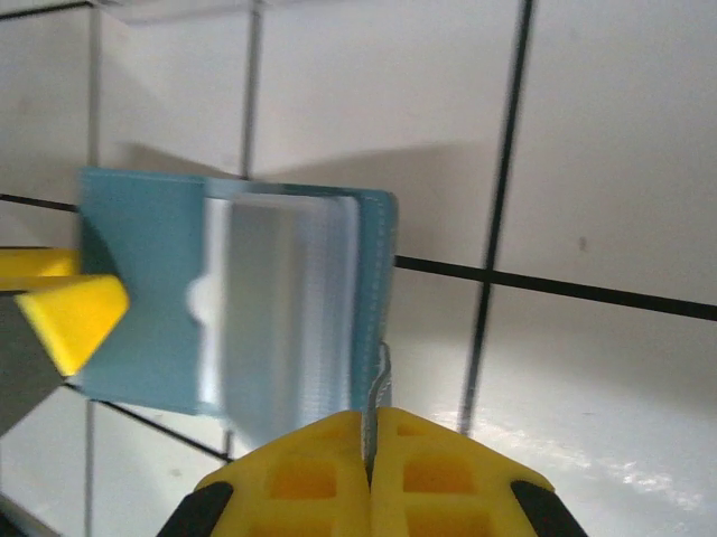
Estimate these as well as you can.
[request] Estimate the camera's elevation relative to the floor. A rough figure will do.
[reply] 14 centimeters.
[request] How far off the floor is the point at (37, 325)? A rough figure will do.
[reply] 6 centimeters.
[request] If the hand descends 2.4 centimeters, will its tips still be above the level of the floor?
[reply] Yes.
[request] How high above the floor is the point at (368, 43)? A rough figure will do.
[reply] 0 centimeters.
